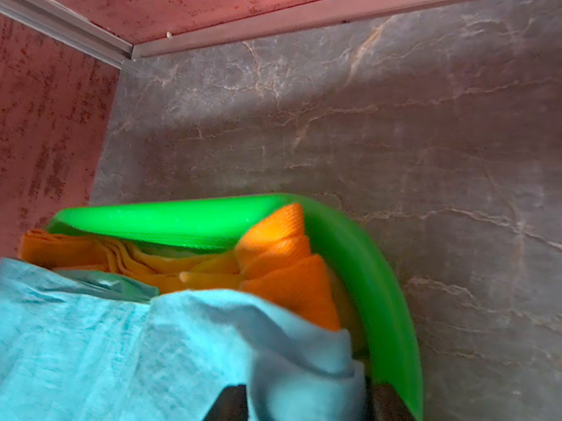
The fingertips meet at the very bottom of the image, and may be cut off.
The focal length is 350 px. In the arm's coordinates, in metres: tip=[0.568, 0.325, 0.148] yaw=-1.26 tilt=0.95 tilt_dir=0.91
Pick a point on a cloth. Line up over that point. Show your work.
Cloth: pixel (104, 372)
Where the gripper would land: (304, 408)
Offset right in the image ≈ -0.194 m
Offset up in the image ≈ -0.012 m, after correcting for the viewing angle (in raw pixels, the point is above the landing spot)
Image right, in the arm's axes = (cos(yaw), sin(yaw)) = (cos(-1.26), sin(-1.26)) = (0.306, -0.952)
Image up, in the arm's axes = (-sin(yaw), cos(yaw)) = (0.952, 0.306)
Move = offset right · image right + offset up · image up = -0.194 · (0.306, -0.952) + (-0.012) · (0.952, 0.306) = (-0.071, 0.181) m
Target = tip + move = (0.568, 0.325) + (-0.071, 0.181) = (0.497, 0.506) m
Distance to move = √((-0.071)² + 0.181²) = 0.194 m
Lined up before the move (within 0.02 m)? 0.194 ≥ 0.02, so no
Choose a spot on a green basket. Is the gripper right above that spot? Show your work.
Green basket: pixel (170, 223)
Where the gripper would land: (304, 408)
Offset right in the image ≈ -0.138 m
Offset up in the image ≈ 0.075 m
Image right, in the arm's axes = (cos(yaw), sin(yaw)) = (cos(-1.26), sin(-1.26)) = (0.306, -0.952)
Image up, in the arm's axes = (-sin(yaw), cos(yaw)) = (0.952, 0.306)
Move = offset right · image right + offset up · image up = -0.138 · (0.306, -0.952) + 0.075 · (0.952, 0.306) = (0.029, 0.154) m
Target = tip + move = (0.568, 0.325) + (0.029, 0.154) = (0.597, 0.479) m
Distance to move = √(0.029² + 0.154²) = 0.157 m
Lined up (within 0.02 m)? 0.157 ≥ 0.02, so no
